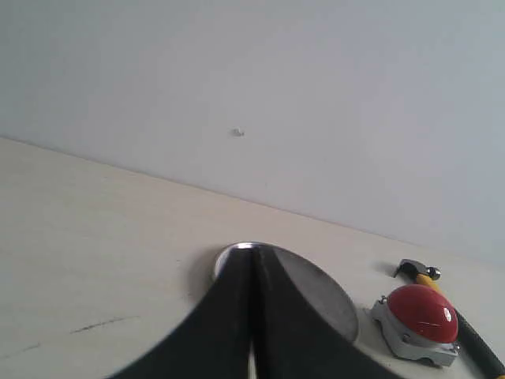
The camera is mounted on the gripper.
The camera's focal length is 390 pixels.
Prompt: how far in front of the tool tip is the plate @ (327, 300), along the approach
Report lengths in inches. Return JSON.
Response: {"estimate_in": 13.2}

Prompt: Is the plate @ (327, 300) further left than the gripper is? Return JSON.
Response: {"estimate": false}

